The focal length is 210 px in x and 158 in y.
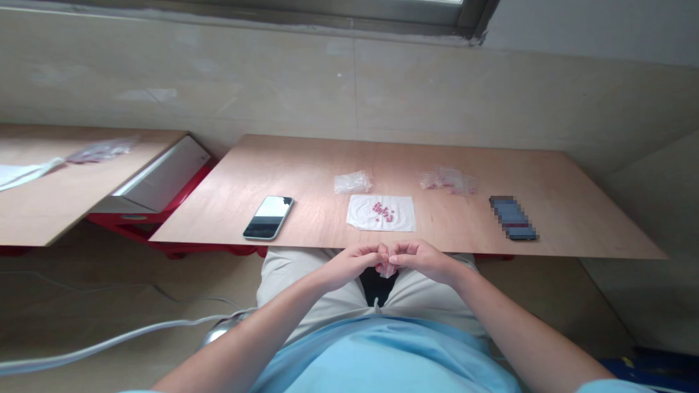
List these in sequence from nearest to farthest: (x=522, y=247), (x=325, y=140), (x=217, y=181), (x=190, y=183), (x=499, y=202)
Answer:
(x=522, y=247) → (x=499, y=202) → (x=217, y=181) → (x=325, y=140) → (x=190, y=183)

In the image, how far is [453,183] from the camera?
1.918 ft

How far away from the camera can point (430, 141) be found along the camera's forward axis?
716 mm

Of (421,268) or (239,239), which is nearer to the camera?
(421,268)

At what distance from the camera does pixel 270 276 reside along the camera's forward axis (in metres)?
0.472

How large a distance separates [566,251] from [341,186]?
0.615m

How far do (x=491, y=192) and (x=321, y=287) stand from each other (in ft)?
1.812

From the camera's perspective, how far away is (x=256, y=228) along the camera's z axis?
0.524 m

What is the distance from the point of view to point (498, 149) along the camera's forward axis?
0.694 m

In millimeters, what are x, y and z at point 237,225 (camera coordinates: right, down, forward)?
(-253, 88, 535)

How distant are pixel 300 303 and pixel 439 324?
0.261 meters

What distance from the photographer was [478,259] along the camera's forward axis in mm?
969

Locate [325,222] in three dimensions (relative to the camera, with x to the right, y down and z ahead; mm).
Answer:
(-54, 83, 532)

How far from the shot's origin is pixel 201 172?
2.925 feet

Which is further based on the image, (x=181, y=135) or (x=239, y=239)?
(x=181, y=135)

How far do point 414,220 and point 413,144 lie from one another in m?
0.419

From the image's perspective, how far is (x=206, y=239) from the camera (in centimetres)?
51.6

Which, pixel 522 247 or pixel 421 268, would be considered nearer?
pixel 421 268

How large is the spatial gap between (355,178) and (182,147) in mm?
626

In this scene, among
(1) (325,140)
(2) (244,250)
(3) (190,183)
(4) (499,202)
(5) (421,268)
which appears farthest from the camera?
(2) (244,250)

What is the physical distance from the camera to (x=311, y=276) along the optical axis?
32.4 cm

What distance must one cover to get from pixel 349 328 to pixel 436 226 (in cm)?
32.1

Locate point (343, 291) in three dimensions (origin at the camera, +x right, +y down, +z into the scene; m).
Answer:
(-0.009, 0.268, 0.456)
